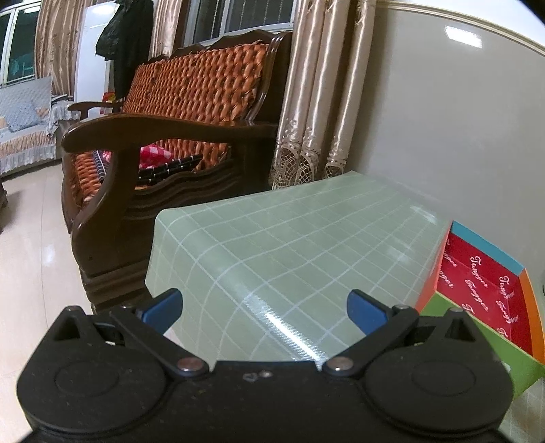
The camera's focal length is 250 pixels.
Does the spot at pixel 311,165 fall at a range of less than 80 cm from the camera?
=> Yes.
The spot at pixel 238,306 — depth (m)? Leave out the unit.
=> 0.214
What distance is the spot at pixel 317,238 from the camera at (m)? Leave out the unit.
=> 0.317
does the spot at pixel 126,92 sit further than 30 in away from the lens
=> Yes.
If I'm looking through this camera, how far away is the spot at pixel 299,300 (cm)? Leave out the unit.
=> 21.8
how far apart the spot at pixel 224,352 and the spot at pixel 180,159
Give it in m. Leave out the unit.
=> 0.634
